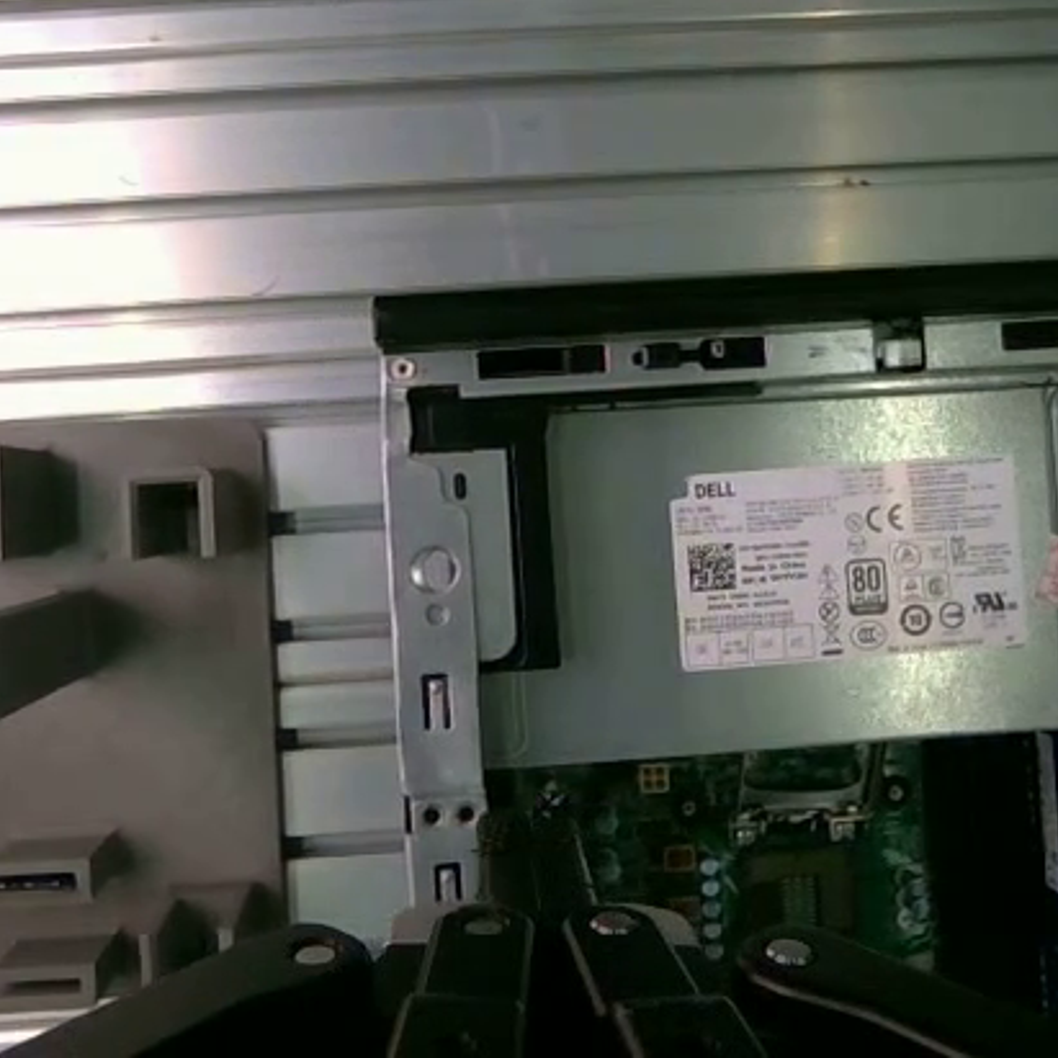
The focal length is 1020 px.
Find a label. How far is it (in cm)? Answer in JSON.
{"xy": [814, 562], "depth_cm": 22.2}
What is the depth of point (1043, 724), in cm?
22.3
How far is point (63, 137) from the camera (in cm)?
38.2
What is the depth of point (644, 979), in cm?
9.8
